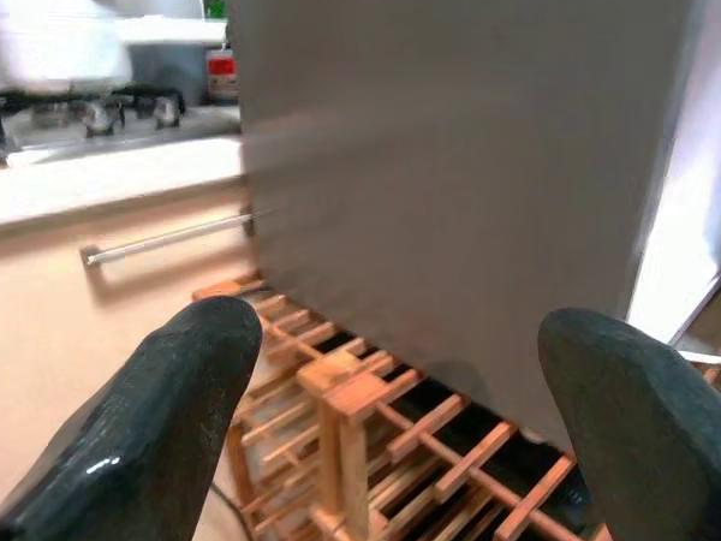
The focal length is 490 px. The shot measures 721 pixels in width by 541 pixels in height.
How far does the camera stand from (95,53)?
71.8 cm

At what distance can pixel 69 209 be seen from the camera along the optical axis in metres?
0.438

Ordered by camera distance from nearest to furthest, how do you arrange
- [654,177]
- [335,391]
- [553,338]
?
[553,338], [654,177], [335,391]

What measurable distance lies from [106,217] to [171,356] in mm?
452

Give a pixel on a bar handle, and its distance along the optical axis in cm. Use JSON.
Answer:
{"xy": [170, 235], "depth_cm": 49.6}

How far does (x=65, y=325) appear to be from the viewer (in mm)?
465

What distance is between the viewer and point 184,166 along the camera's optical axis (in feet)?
1.626

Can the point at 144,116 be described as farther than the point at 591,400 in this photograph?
Yes

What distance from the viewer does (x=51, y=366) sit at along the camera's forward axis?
0.468 m

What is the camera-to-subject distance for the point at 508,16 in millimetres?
249

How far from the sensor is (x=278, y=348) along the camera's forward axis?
18.68 inches

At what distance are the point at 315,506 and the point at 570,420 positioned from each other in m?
0.435

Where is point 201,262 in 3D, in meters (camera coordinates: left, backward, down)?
(0.178, -0.546, -0.008)

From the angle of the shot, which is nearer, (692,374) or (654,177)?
(692,374)

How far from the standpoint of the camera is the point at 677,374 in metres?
0.068

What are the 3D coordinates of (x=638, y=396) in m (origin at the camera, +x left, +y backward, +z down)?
(-0.040, -0.069, 0.018)

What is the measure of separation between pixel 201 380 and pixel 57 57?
2.589 ft

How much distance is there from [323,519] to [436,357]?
0.670ft
